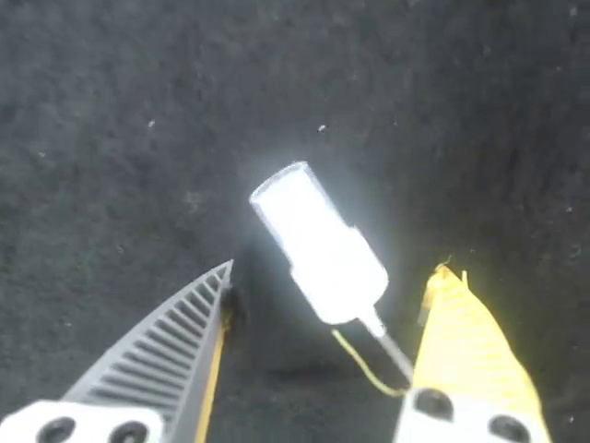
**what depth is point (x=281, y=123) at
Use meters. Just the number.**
0.116

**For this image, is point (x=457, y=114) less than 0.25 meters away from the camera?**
yes

